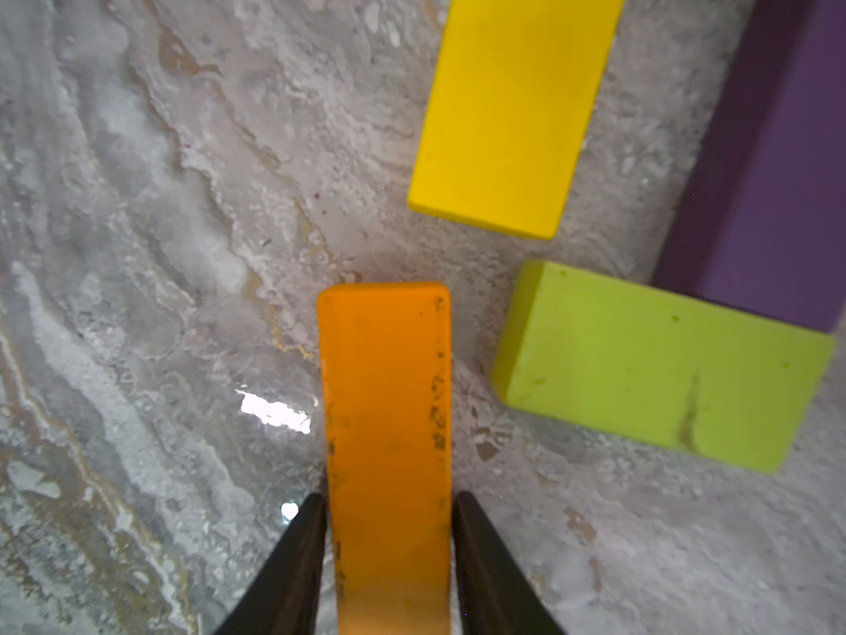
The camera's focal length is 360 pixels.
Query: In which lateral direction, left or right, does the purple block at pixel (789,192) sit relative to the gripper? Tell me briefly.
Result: Right, I think.
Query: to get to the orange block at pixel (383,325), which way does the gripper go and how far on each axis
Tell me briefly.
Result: Move 0.0 in to the left, 2.0 in up and 0.1 in forward.
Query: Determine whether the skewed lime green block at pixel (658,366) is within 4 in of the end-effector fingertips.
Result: yes
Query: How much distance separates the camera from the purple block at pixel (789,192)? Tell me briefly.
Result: The depth is 2.6 in.
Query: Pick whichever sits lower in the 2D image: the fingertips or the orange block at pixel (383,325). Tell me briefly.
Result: In the 2D image, the fingertips appear lower than the orange block at pixel (383,325).
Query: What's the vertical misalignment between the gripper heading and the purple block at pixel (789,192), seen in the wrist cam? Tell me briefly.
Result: Nudge it 3.0 in up.
